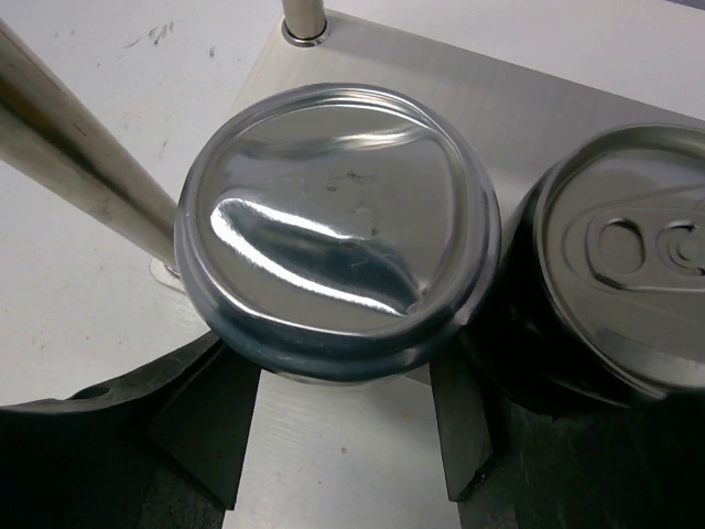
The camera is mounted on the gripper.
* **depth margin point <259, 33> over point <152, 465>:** 0.278 m
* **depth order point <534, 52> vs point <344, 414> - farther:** point <534, 52>
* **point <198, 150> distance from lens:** 0.317 m
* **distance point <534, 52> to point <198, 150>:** 0.271 m
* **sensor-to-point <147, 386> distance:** 0.079 m
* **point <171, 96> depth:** 0.330 m
